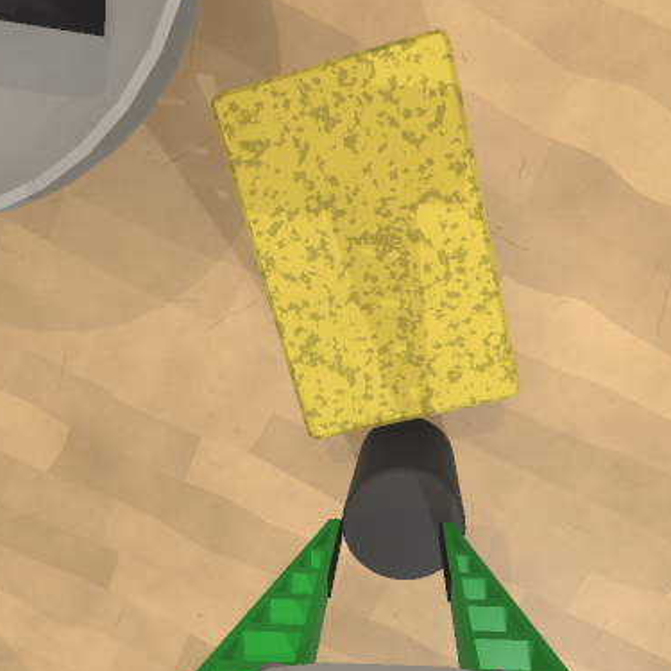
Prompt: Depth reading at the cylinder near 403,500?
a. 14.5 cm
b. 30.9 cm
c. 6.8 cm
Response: a

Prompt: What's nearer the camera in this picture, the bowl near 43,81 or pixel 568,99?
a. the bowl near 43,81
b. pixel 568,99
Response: b

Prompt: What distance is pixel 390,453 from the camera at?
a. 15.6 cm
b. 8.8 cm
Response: a

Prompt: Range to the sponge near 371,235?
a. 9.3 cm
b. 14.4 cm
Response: b

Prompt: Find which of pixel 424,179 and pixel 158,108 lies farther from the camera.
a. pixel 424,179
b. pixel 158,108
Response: b

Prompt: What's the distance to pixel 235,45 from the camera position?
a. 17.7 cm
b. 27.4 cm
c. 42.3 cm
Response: a

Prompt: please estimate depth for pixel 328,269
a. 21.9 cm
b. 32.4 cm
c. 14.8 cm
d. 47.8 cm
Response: c

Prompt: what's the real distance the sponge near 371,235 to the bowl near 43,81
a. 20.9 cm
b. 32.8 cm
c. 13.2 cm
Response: c

